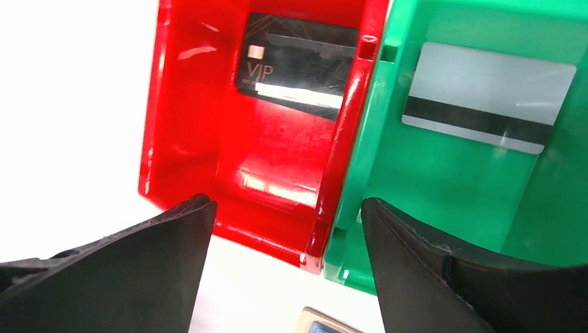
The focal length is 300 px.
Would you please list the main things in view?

Two bins, some cards and gripper fingers

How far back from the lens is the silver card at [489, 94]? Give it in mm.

186 mm

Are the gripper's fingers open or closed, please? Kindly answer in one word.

Open

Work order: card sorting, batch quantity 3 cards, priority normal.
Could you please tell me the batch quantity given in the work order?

3 cards

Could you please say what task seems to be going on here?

Cards seem to be being sorted into coloured bins.

